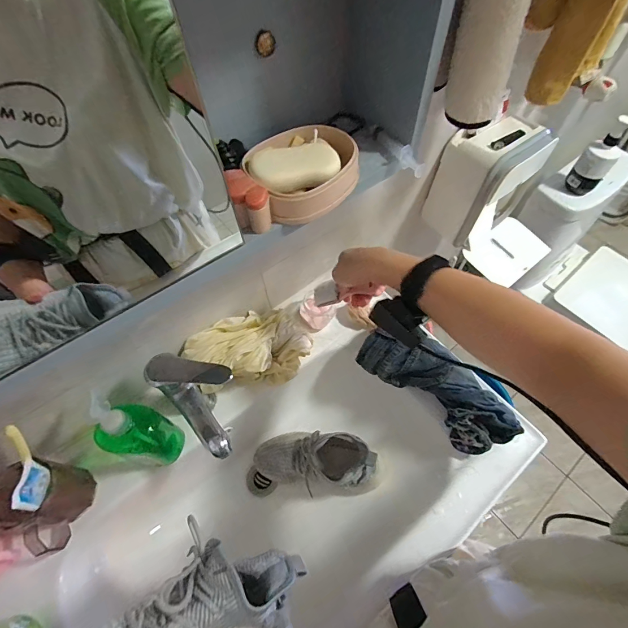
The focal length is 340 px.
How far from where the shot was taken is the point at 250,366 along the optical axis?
1.768ft

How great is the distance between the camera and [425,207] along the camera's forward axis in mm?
760

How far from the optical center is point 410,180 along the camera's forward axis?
0.66m

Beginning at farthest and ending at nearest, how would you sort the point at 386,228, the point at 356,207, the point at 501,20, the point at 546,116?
1. the point at 546,116
2. the point at 386,228
3. the point at 356,207
4. the point at 501,20

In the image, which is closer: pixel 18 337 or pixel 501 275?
pixel 18 337

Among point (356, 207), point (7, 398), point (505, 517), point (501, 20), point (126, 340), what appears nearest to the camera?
point (501, 20)

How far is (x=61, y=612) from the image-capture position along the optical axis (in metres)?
0.47

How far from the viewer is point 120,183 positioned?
574 millimetres

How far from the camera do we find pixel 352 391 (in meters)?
0.67

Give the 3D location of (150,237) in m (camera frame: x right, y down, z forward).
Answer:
(-0.300, -0.142, 0.658)

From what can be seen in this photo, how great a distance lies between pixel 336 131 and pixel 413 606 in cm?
51.5

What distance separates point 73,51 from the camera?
466 millimetres

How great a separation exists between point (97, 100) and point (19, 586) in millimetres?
695

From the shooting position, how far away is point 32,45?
1.475ft

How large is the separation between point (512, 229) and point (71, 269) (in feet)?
3.05

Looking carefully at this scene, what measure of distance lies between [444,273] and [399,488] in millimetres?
430

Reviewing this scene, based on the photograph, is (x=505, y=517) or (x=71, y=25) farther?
(x=505, y=517)

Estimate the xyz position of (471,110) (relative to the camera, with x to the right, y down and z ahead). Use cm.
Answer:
(16.5, -21.2, 35.2)

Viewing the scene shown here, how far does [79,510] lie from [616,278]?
5.138 ft

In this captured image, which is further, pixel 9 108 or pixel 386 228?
pixel 386 228

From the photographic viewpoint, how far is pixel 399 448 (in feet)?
2.04

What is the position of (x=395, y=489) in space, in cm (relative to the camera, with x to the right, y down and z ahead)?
(14.8, 31.3, 60.3)

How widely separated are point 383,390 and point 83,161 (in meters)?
0.61
